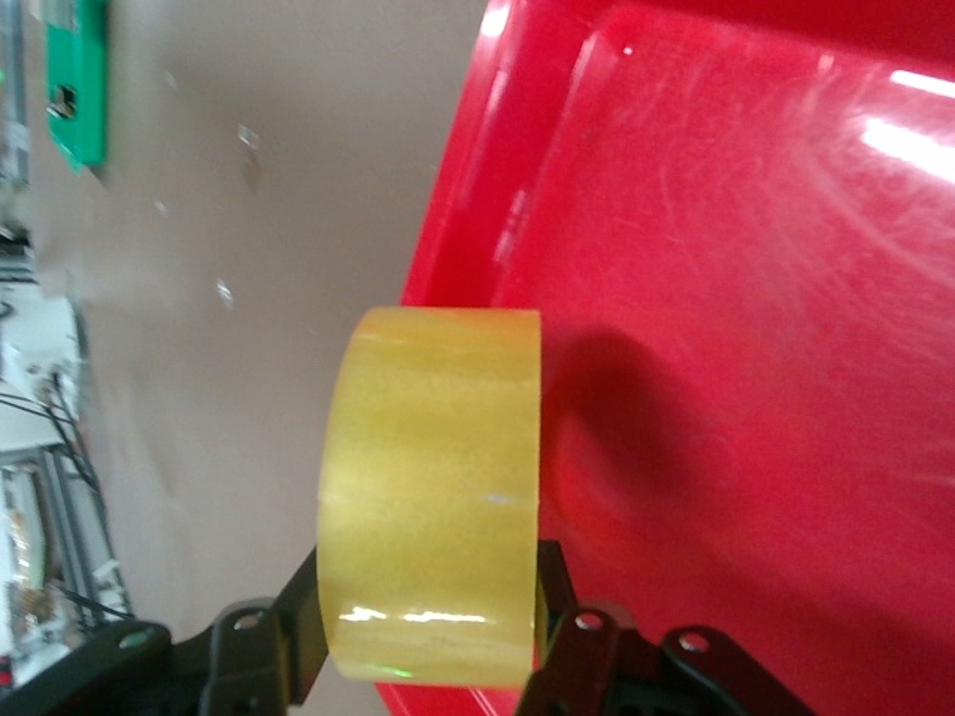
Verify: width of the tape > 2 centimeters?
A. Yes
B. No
A
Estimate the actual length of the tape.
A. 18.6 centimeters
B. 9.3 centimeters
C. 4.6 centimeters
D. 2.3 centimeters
B
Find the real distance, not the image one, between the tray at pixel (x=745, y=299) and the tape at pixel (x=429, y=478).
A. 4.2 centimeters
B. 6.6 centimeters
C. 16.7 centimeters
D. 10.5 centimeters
D
